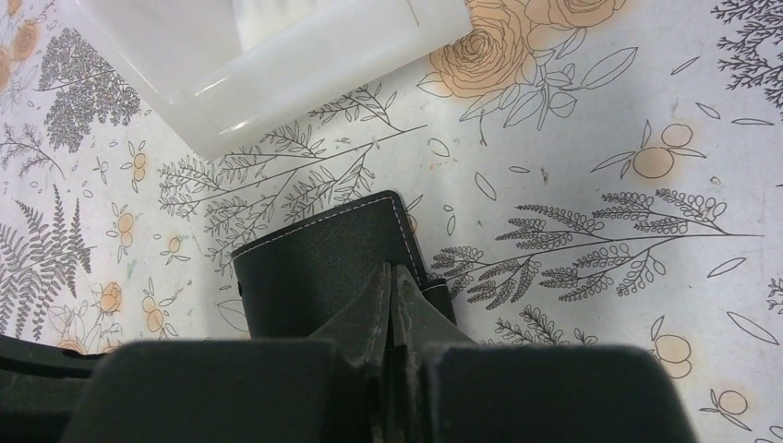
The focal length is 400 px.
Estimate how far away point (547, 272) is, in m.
0.140
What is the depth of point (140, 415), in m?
0.030
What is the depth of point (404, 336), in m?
0.082
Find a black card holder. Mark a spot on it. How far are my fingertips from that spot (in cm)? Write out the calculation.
Where the fingertips would meet: pixel (393, 275), depth ≈ 14.9 cm
Black card holder: pixel (303, 268), depth ≈ 16.3 cm
Ahead = object depth − fingertip depth = 16.3 − 14.9 = 1.4 cm
Right of the fingertips ≈ -3.7 cm
Down from the fingertips ≈ -0.1 cm
Distance = √(ahead² + right² + down²) = √(1.4² + (-3.7)² + (-0.1)²) = 4.0 cm
